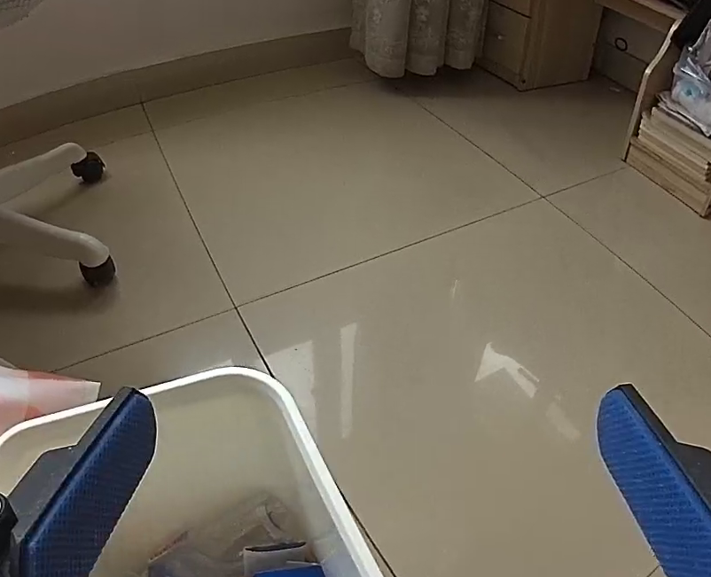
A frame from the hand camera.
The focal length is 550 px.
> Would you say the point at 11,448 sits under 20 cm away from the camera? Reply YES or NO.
NO
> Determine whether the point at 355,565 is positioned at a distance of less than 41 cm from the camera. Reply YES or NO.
YES
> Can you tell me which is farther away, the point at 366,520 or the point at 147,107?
The point at 147,107
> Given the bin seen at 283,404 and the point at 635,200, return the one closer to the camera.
The bin seen at 283,404
